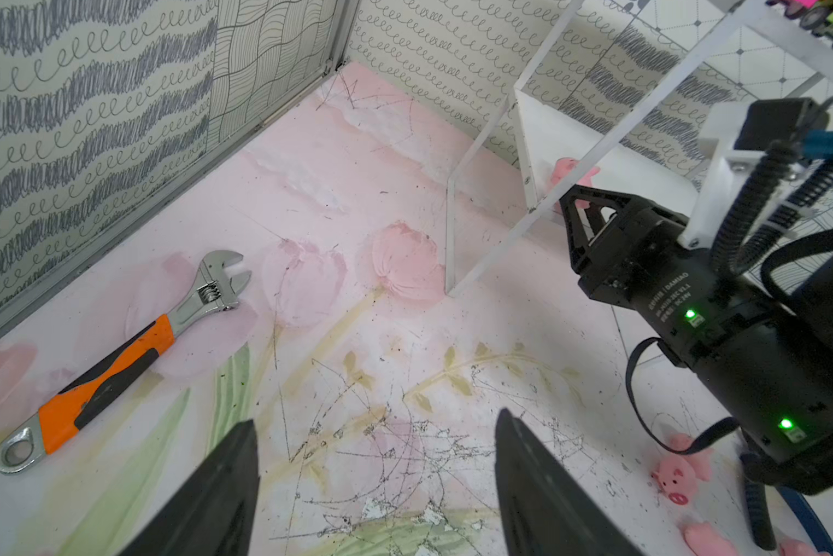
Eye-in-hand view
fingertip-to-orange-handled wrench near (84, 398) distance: 26.0 centimetres
